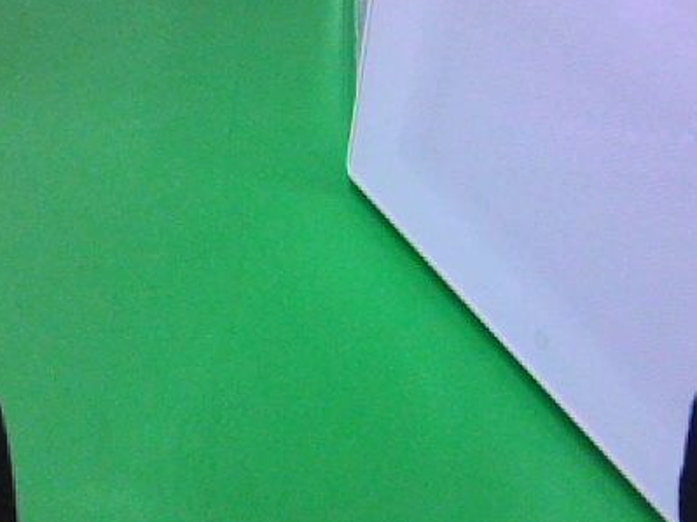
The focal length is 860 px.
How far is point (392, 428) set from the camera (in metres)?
0.44

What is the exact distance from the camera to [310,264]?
20.09 inches

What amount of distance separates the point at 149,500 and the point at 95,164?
238 millimetres

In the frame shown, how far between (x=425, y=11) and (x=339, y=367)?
0.19 meters

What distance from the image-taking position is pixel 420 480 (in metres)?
0.42

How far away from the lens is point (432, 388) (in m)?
0.46

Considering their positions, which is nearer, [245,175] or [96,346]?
[96,346]

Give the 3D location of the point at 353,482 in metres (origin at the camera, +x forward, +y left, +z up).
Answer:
(0.419, -0.003, -0.106)

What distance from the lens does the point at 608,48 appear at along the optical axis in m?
0.34

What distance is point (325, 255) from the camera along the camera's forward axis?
51.7cm

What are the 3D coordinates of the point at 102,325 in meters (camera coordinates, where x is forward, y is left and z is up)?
(0.468, 0.133, -0.035)

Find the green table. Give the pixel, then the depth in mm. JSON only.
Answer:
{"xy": [145, 288], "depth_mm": 487}

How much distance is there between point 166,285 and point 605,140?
256 mm

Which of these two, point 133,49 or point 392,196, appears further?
point 133,49

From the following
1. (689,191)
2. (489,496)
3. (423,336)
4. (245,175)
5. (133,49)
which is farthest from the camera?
(133,49)

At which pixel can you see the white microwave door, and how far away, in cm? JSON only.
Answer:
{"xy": [615, 184], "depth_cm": 36.3}

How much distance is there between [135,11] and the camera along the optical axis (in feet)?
2.21

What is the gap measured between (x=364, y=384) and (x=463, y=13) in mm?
196

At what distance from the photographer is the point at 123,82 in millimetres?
611
